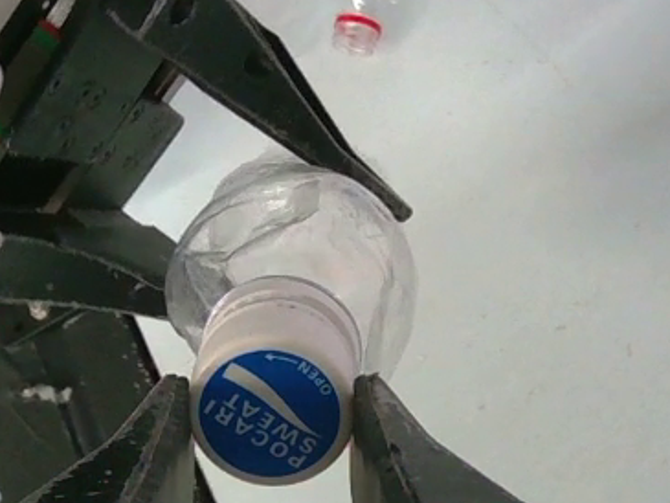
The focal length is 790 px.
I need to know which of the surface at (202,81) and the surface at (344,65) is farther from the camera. The surface at (344,65).
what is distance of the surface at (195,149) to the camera Approximately 53.8 cm.
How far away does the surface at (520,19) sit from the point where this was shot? Approximately 53.2 cm.
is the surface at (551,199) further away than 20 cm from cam Yes.
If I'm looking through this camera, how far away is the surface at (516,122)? Approximately 50.4 cm.
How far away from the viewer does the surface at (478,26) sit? Approximately 53.5 cm.
